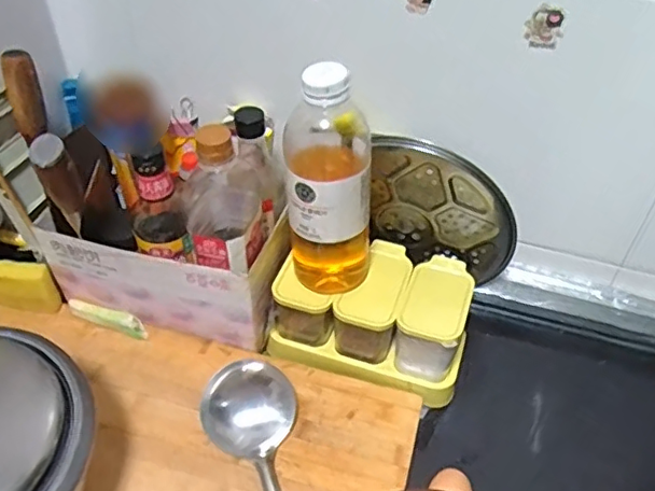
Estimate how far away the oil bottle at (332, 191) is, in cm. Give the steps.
Edge pixels: (326, 60), (326, 294)
Actual span ≈ 22.8 cm
Span in the image = 294 − 60 = 234 px
Focal length ≈ 620 px
Distance = focal length × actual span ÷ span in the image = 620 × 22.8 ÷ 234 = 60.4 cm
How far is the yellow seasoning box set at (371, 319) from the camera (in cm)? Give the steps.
Edge pixels: (271, 290), (465, 339)
Actual span ≈ 22.4 cm
Span in the image = √((465 − 271)² + (339 − 290)²) = 200 px
Distance = focal length × actual span ÷ span in the image = 620 × 22.4 ÷ 200 = 69.4 cm
